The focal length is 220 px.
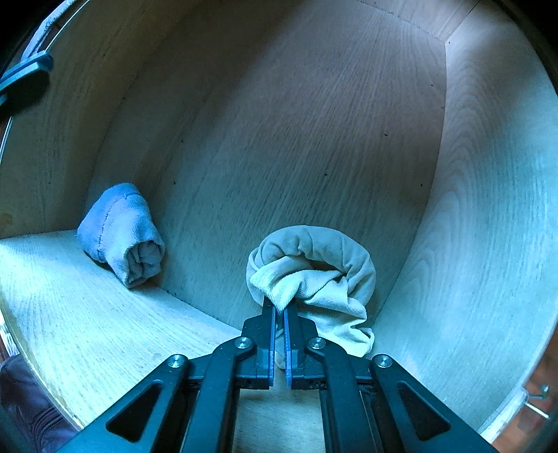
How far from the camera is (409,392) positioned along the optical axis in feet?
0.157

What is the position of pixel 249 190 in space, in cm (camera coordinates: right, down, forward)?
(-2.1, -4.0, 16.2)

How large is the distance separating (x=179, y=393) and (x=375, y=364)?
0.225 feet

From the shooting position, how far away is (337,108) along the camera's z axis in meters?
0.149

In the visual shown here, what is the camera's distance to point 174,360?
0.063m

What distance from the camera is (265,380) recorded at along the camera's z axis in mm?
63

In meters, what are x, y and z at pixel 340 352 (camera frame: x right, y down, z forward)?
(0.024, 0.041, 0.069)

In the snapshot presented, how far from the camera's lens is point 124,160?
0.560 ft

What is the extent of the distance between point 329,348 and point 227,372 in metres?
0.038

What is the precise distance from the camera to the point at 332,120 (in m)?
0.151

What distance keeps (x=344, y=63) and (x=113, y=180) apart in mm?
264

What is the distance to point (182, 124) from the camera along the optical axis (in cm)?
16.2

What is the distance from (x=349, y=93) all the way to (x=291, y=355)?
0.198m

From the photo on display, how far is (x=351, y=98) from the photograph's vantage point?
0.484 ft

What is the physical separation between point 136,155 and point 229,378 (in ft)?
0.700

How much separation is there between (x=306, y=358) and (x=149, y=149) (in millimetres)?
213

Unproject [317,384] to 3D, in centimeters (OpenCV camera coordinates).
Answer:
(1.5, 5.2, 6.4)

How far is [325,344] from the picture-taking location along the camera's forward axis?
0.074 meters

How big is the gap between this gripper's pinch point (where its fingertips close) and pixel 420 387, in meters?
0.096
